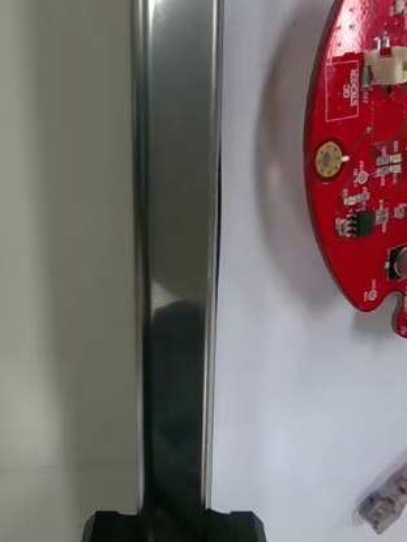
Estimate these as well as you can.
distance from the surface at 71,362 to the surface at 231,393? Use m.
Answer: ~0.042 m.
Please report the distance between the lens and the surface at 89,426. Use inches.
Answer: ~4.9 in.
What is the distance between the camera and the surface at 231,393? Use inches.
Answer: ~5.2 in.
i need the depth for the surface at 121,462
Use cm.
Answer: ~13.0 cm.
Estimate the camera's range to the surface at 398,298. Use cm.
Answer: ~13.9 cm.
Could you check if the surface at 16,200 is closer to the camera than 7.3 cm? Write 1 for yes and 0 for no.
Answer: 0
